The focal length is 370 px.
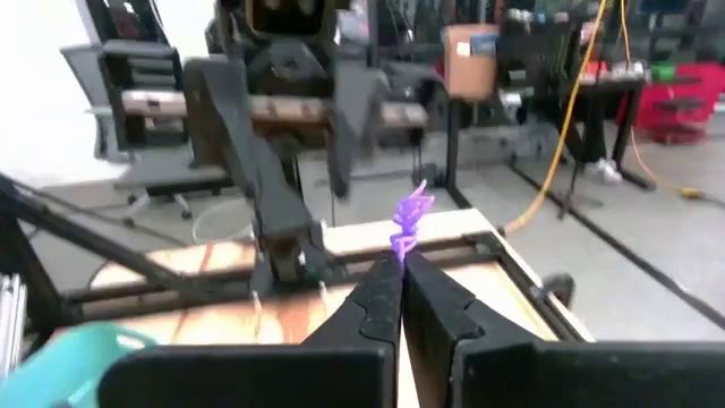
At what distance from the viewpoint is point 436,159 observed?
3255 mm

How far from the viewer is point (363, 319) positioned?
0.065 m

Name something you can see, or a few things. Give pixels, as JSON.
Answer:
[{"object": "small purple twisted trinket", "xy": [408, 222]}]

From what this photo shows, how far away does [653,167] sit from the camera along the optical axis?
298.9cm

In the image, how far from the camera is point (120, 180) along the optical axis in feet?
3.032

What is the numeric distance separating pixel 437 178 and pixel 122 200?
96.72 inches

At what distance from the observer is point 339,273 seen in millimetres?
633

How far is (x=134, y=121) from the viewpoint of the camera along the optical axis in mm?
196

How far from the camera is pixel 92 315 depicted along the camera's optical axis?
0.568m

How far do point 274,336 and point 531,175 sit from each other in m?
2.844

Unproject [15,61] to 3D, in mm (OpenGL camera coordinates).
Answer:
(-2418, 967, -2480)

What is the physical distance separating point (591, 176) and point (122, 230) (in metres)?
3.472

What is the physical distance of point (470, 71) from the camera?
7.073 ft

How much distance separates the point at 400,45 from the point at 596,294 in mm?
2705

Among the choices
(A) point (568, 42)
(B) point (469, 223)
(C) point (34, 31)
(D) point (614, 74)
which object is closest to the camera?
(B) point (469, 223)

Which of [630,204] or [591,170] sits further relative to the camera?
[591,170]

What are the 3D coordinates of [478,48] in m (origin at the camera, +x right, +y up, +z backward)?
(0.624, 0.889, -2.086)

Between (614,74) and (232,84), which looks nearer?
(232,84)
